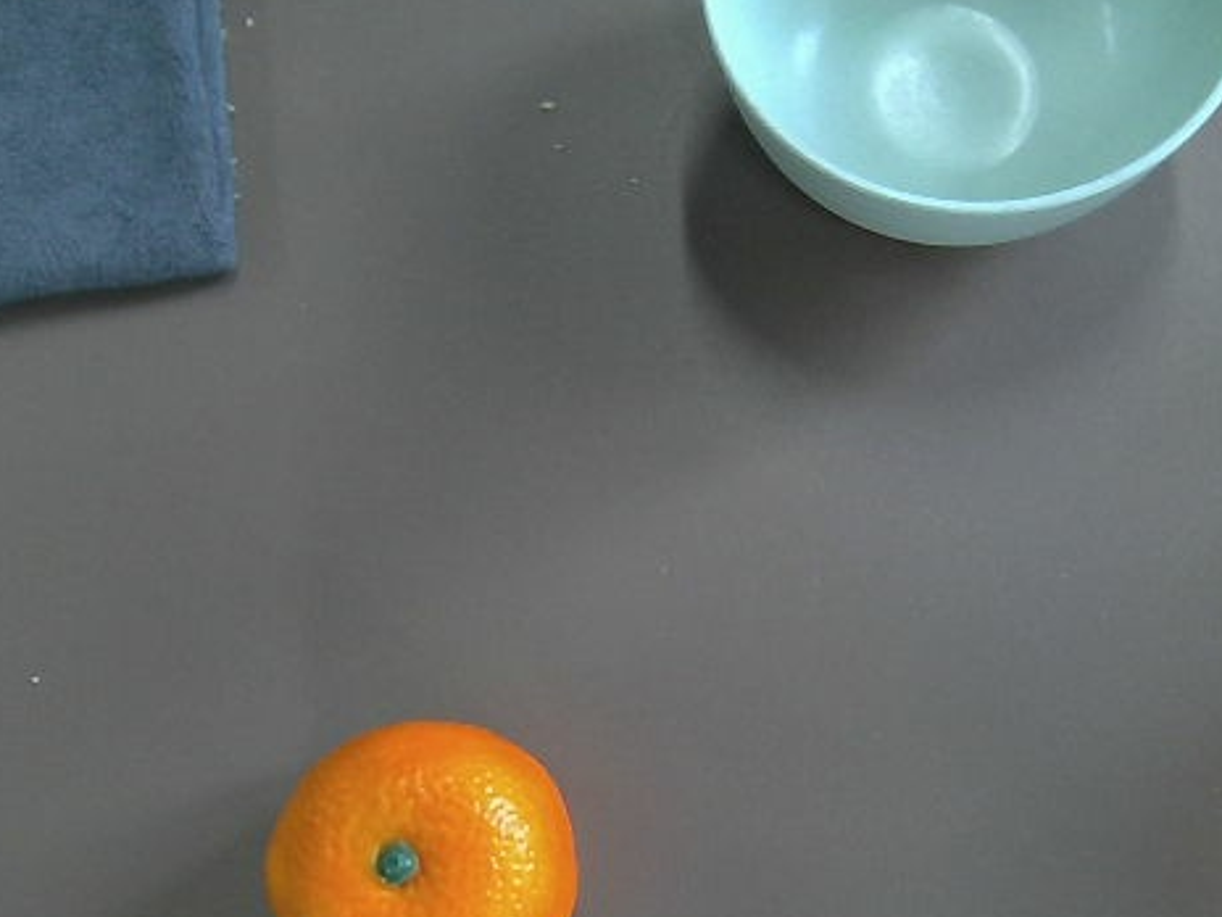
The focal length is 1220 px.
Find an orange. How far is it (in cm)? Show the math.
Pixel: (420, 868)
Edge pixels: (267, 870), (575, 870)
Size in the image = 575 - 267 = 308 px
Real size: about 7.0 cm
Distance = focal length * real size / size in the image = 1220 * 7.0 / 308 = 27.7 cm
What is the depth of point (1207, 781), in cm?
31.3
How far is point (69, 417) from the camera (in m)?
0.36
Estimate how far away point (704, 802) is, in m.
0.32
